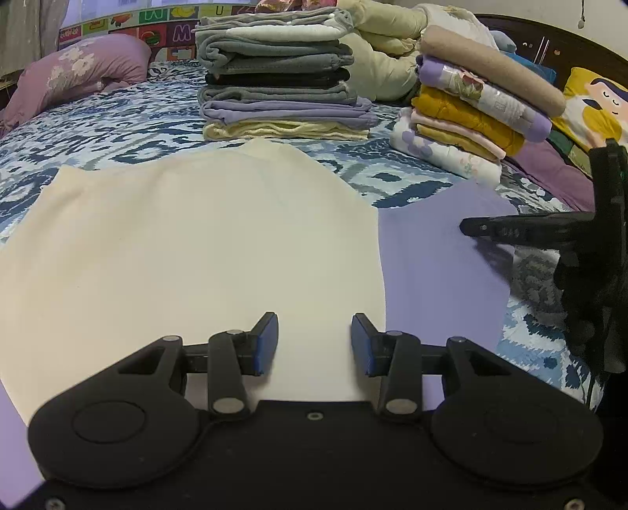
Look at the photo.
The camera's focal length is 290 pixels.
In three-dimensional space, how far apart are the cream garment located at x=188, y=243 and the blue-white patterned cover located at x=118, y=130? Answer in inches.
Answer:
Somewhere around 15.8 inches.
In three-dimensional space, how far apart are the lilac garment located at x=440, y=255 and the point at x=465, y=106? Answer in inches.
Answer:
Somewhere around 11.0 inches.
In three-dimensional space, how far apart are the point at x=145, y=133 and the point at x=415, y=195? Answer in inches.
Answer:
Somewhere around 16.0 inches.
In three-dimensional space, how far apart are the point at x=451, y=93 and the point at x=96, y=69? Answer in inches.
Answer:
Somewhere around 46.1 inches.
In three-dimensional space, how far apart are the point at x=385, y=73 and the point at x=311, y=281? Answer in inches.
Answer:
Somewhere around 31.4 inches.
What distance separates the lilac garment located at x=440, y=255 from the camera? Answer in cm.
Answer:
Around 23.3 centimetres.
